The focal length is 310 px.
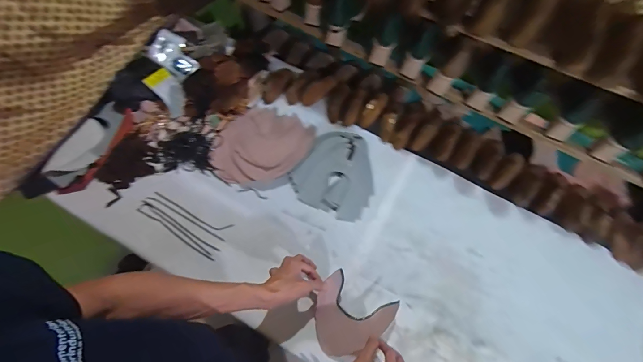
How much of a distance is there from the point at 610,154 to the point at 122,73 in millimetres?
1266

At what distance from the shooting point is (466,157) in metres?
0.84

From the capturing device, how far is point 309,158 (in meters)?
0.80

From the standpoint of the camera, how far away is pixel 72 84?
2.823 ft

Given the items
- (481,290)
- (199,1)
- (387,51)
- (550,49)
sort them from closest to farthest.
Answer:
(550,49) < (481,290) < (387,51) < (199,1)

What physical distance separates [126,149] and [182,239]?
312mm

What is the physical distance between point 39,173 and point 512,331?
3.814 ft

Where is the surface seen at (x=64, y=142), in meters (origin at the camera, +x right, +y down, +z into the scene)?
(-0.670, -0.101, 0.815)

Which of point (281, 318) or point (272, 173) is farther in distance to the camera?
point (272, 173)

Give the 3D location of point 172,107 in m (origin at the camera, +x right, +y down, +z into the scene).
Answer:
(-0.418, -0.205, 0.875)

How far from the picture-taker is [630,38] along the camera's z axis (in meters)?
0.55

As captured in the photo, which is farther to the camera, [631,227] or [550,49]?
[631,227]

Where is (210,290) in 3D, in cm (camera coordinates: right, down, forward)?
(-17.3, 17.2, 48.8)

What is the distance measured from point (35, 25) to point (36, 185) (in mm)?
386

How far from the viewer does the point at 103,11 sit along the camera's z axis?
0.86 m

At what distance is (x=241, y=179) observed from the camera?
81.8 cm

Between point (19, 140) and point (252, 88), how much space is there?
0.61 metres

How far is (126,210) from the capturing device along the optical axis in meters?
0.77

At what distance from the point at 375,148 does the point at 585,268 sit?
571 mm

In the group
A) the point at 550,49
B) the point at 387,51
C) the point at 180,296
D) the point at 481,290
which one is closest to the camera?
the point at 180,296

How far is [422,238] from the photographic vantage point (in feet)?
2.51

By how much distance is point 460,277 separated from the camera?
72.2 cm

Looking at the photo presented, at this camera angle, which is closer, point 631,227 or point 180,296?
point 180,296
